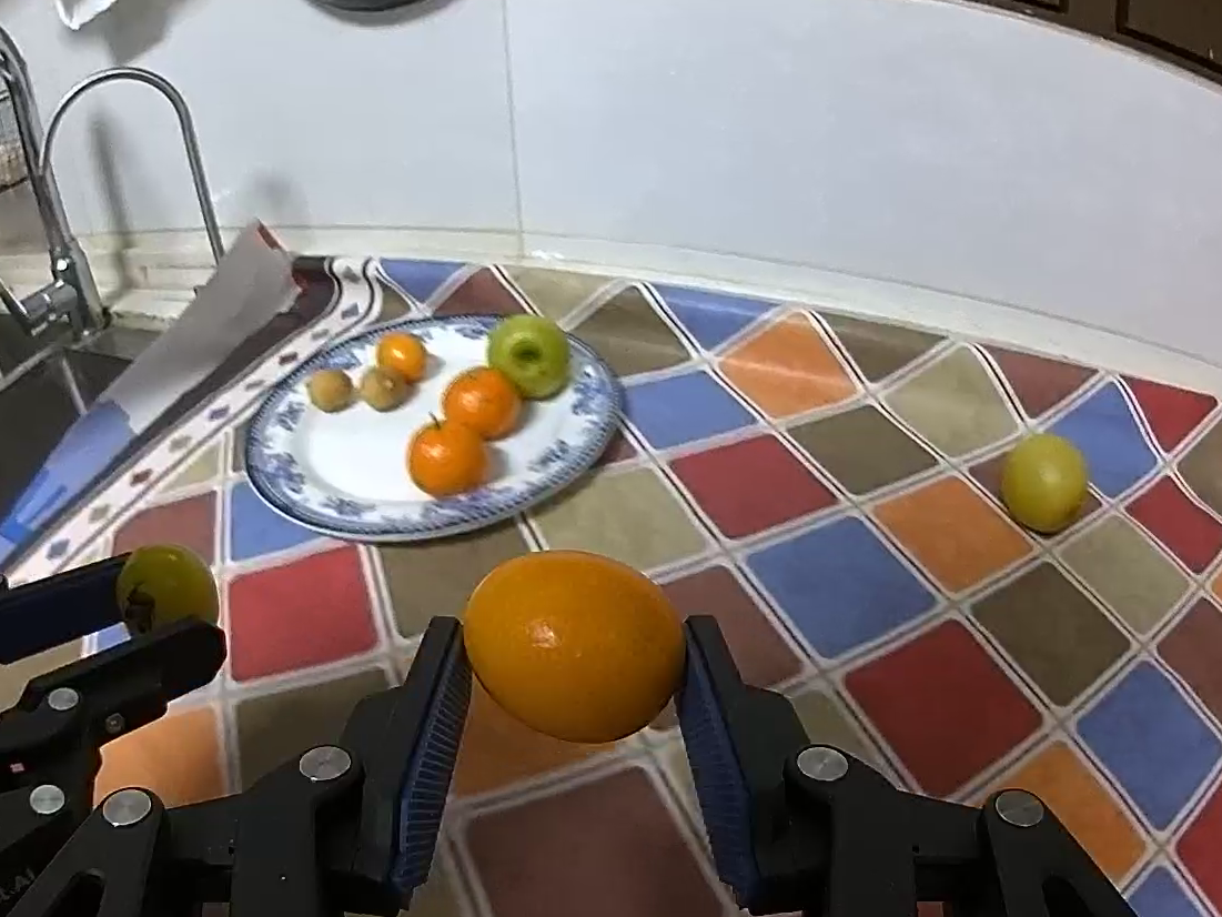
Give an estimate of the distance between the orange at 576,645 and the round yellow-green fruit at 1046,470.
approx. 29.8 centimetres
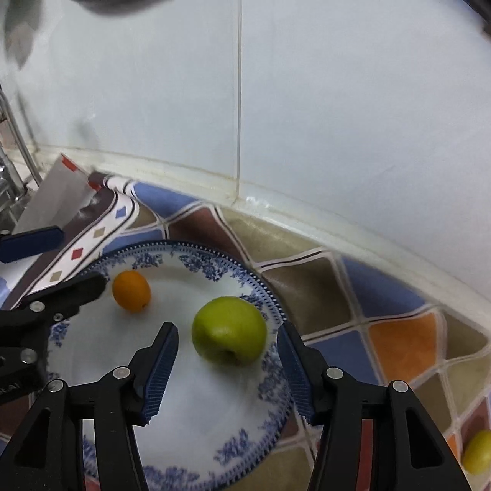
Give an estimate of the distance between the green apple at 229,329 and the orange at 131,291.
approx. 8.6 centimetres
